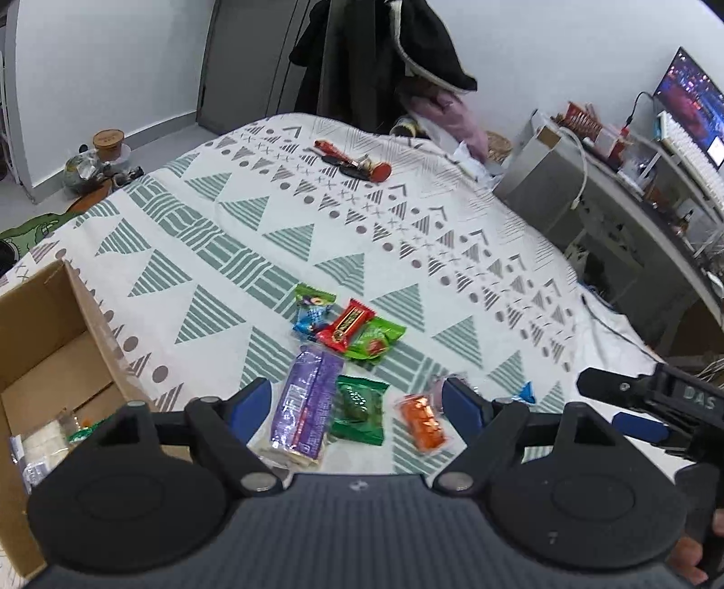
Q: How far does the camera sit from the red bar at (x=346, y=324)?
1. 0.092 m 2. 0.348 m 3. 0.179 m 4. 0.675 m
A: 2. 0.348 m
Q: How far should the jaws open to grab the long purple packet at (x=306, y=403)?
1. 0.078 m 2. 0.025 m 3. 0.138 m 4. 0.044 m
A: 4. 0.044 m
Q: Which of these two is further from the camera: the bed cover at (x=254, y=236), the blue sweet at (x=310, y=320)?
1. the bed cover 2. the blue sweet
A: 1. the bed cover
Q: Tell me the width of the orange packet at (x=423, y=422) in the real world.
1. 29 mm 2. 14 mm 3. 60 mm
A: 1. 29 mm
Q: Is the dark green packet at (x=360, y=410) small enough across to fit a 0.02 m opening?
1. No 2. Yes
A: 1. No
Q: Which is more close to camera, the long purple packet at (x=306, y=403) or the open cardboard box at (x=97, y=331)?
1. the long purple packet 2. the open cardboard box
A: 2. the open cardboard box
